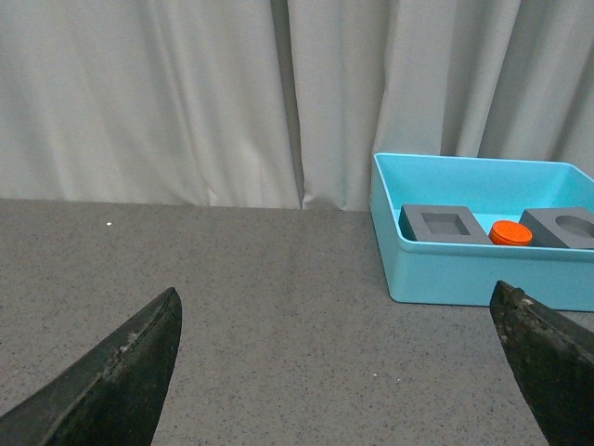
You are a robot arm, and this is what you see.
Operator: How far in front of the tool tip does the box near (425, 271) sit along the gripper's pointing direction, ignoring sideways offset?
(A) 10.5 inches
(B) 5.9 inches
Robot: (A) 10.5 inches
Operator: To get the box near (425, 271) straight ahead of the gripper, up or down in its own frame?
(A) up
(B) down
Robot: (B) down
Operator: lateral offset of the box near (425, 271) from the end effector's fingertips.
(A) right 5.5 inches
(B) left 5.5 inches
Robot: (A) right 5.5 inches
